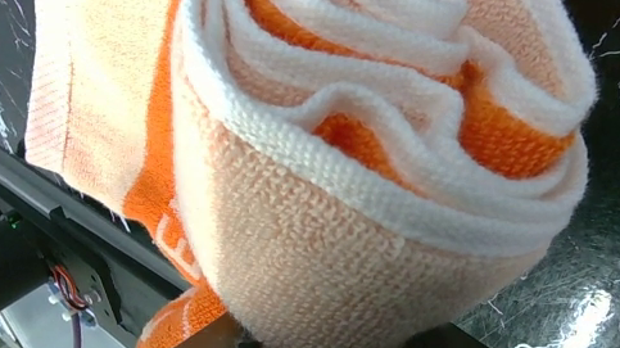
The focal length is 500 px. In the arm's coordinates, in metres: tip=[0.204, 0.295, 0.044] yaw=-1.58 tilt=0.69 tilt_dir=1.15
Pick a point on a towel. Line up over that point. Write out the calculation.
Towel: pixel (334, 98)
Going straight down, the gripper lands at: (394, 222)
Error right in the picture ≈ 0.022 m (measured parallel to the ground, though from here the point appears left of the landing spot)
Error up in the picture ≈ 0.070 m
Picture right, in the arm's axes = (cos(yaw), sin(yaw)) = (cos(-1.58), sin(-1.58)) = (-0.009, -1.000)
Picture up, in the arm's axes = (-sin(yaw), cos(yaw)) = (1.000, -0.009)
Move = error right × picture right + error up × picture up = 0.022 × (-0.009, -1.000) + 0.070 × (1.000, -0.009) = (0.070, -0.023) m
New position = tip + move = (0.204, 0.295) + (0.070, -0.023) = (0.274, 0.272) m
Distance to move = √(0.070² + (-0.023)²) = 0.074 m
Lined up before the move (within 0.02 m)? 0.074 ≥ 0.02, so no
